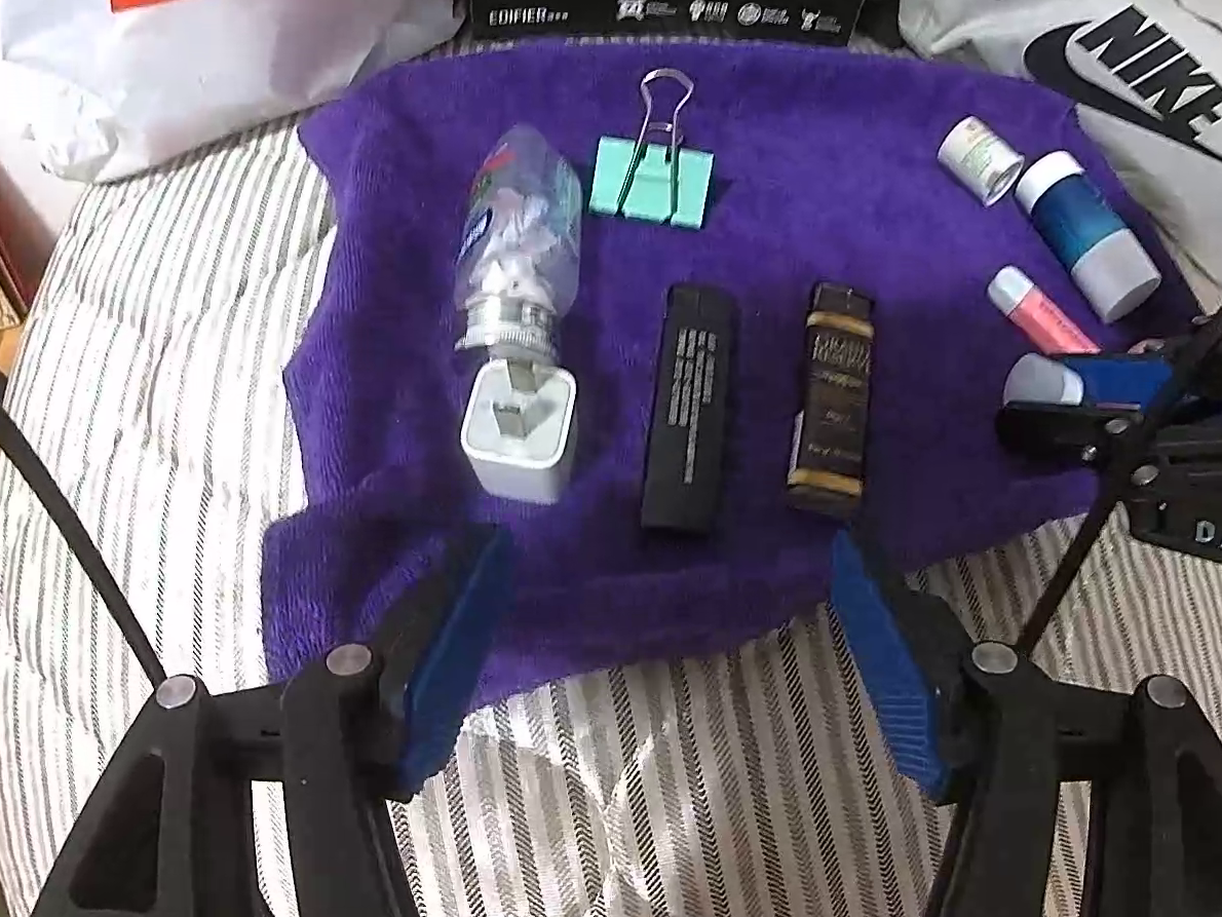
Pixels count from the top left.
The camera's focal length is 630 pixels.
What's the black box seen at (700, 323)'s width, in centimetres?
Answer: Approximately 2.1 centimetres
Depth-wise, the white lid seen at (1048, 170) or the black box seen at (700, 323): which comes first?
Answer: The black box
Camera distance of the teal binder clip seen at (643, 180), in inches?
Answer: Approximately 8.5 inches
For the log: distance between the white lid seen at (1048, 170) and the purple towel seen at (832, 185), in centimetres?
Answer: Approximately 10.3 centimetres
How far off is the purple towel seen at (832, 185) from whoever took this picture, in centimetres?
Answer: Approximately 24.8 centimetres
